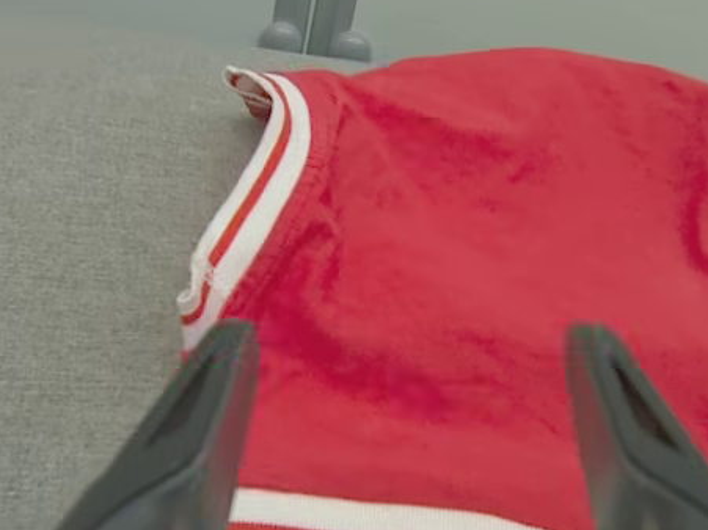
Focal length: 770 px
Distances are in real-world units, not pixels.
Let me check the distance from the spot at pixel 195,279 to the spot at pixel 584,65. 22.5 centimetres
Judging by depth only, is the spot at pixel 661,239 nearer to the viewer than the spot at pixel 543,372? No
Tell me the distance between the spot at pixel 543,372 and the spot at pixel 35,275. 16.4 centimetres
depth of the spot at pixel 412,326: 23.6 centimetres
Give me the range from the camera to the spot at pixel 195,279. 20.9 centimetres
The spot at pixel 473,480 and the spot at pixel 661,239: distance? 15.6 centimetres
